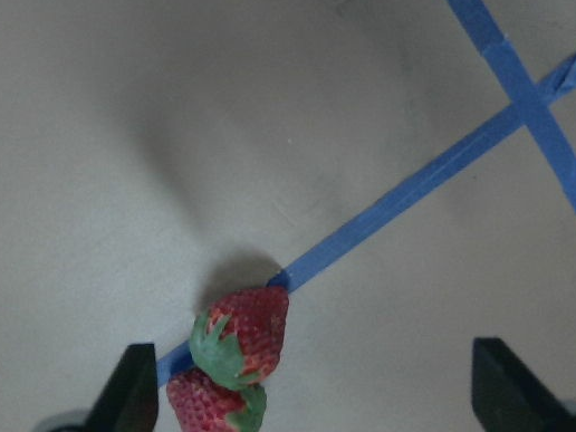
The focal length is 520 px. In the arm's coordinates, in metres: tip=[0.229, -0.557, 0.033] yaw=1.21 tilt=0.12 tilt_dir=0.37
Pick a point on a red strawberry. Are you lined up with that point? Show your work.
Red strawberry: pixel (237, 337)
Going straight down, the gripper lands at: (296, 299)
Offset right in the image ~ -0.022 m
Offset up in the image ~ 0.001 m
Image right, in the arm's axes = (cos(yaw), sin(yaw)) = (cos(1.21), sin(1.21)) = (0.353, 0.936)
Image up, in the arm's axes = (-sin(yaw), cos(yaw)) = (-0.936, 0.353)
Move = offset right * image right + offset up * image up = -0.022 * (0.353, 0.936) + 0.001 * (-0.936, 0.353) = (-0.009, -0.020) m
Target = tip + move = (0.229, -0.557) + (-0.009, -0.020) = (0.220, -0.577) m
Distance to move = sqrt((-0.009)**2 + (-0.020)**2) = 0.022 m
Lined up (within 0.02 m)? 0.022 >= 0.02, so no
